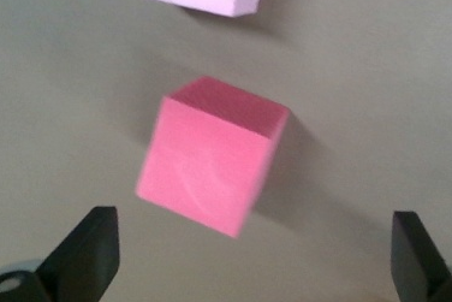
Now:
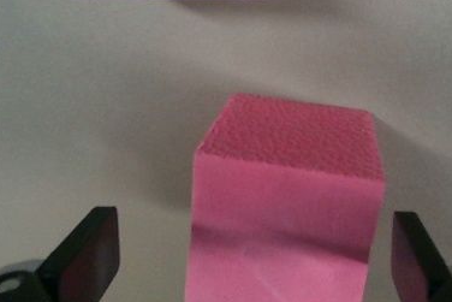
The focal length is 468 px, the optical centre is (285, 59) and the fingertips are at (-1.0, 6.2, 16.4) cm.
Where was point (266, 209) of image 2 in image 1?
[198, 142]
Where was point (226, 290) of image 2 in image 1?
[163, 188]
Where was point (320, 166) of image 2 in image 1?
[236, 123]
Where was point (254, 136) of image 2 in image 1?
[204, 98]
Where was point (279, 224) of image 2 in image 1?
[204, 153]
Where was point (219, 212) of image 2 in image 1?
[169, 137]
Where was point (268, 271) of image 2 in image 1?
[192, 182]
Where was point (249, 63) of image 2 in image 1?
[218, 57]
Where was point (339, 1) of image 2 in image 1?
[284, 31]
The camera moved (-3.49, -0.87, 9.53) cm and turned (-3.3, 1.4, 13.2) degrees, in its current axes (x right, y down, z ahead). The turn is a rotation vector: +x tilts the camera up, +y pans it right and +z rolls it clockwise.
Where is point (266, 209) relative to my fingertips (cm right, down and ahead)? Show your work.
Match in image 1: (198, 142)
Lens distortion: small
With the camera's turn undone = (198, 142) rotated by (3.3, -1.4, -13.2) degrees = (205, 134)
Parallax in y = 134 - 209 = -75 px
Pixels from centre = 134 - 59 = 75 px
Depth = (focal length × move down - pixels from centre × move ahead) / parallax = (468 × (-0.87) - 75 × 9.53) / (-75) = (-407.16 - 714.75) / (-75) = -1121.91 / (-75) = 15.0 cm
Right of the camera = (x - centre x) × depth / focal length = (266 - 285) × 15.0 / 468 = -0.6 cm
Down from the camera = (y - centre y) × depth / focal length = (209 - 59) × 15.0 / 468 = 4.8 cm
From the fingertips = (right, down, depth) - fingertips = (-0.6, 4.8, 15.0) - (-1.0, 6.2, 16.4) = (0.4, -1.4, -1.4) cm
Between the fingers? maybe
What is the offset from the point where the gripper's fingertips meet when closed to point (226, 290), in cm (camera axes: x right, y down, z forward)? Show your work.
Match in image 1: (163, 188)
Lens distortion: small
With the camera's turn undone = (163, 188) rotated by (3.3, -1.4, -13.2) degrees = (182, 186)
Parallax in y = 186 - 290 = -104 px
Pixels from centre = 186 - 59 = 127 px
Depth = (focal length × move down - pixels from centre × move ahead) / parallax = (468 × (-0.87) - 127 × 9.53) / (-104) = (-407.16 - 1210.31) / (-104) = -1617.47 / (-104) = 15.6 cm
Right of the camera = (x - centre x) × depth / focal length = (226 - 285) × 15.6 / 468 = -2.0 cm
Down from the camera = (y - centre y) × depth / focal length = (290 - 59) × 15.6 / 468 = 7.7 cm
From the fingertips = (right, down, depth) - fingertips = (-2.0, 7.7, 15.6) - (-1.0, 6.2, 16.4) = (-1.0, 1.5, -0.8) cm
Between the fingers? maybe
